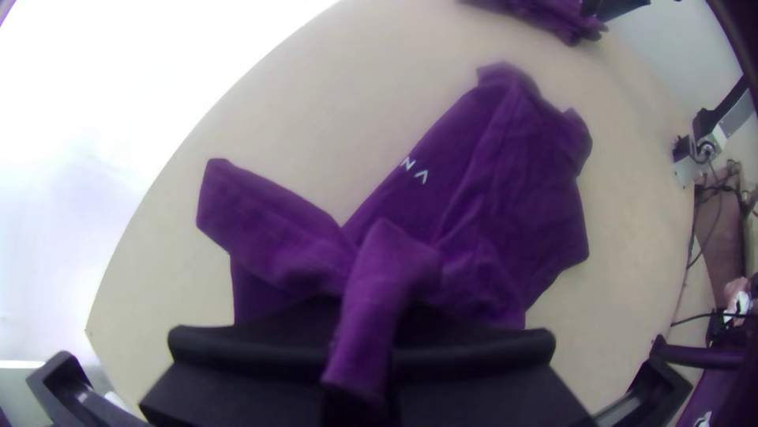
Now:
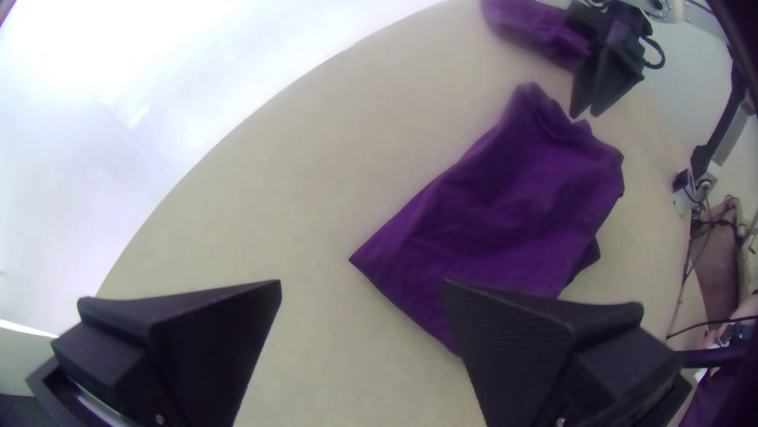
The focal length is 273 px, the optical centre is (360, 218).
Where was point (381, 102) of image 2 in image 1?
[319, 95]
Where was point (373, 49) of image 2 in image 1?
[311, 34]
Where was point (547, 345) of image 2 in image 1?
on the gripper
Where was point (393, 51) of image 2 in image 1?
[334, 33]
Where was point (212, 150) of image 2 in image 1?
[158, 175]
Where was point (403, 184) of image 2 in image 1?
[343, 190]
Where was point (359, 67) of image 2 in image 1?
[296, 58]
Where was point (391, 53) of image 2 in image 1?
[331, 35]
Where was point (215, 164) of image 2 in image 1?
[162, 190]
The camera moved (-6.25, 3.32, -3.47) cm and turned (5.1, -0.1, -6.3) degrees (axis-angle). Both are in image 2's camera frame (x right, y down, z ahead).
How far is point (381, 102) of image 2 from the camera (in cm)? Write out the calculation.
Same point in image 1: (319, 95)
Lens distortion: too large to triangulate
Estimated depth ≈ 34.3 cm
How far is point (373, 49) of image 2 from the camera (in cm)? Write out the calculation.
Same point in image 1: (311, 34)
Lens distortion: too large to triangulate
Estimated depth ≈ 38.1 cm
